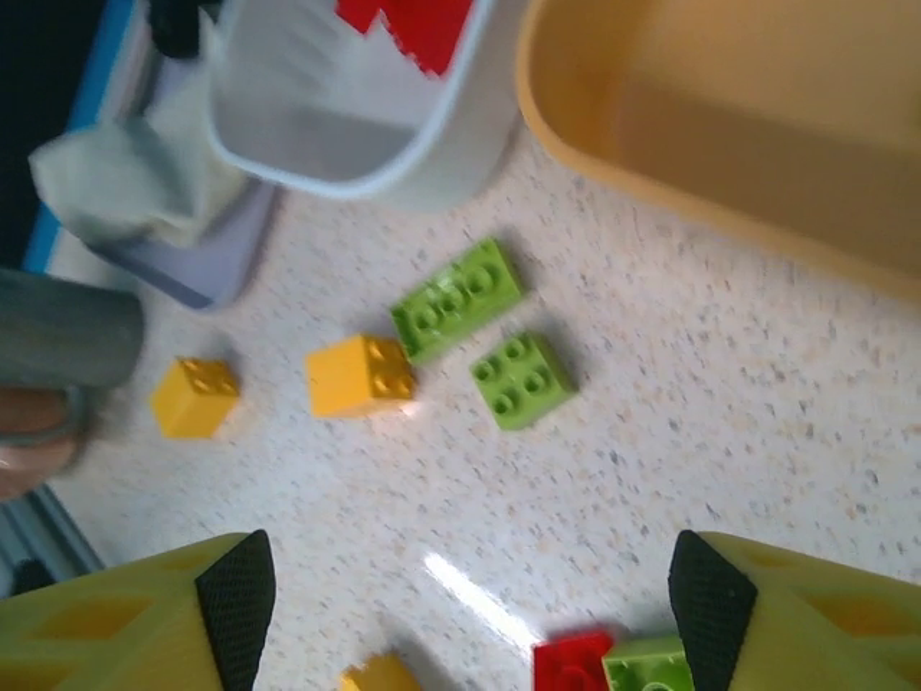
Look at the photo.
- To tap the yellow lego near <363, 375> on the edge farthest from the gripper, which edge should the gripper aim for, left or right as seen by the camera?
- left
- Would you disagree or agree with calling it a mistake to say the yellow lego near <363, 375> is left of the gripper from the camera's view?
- disagree
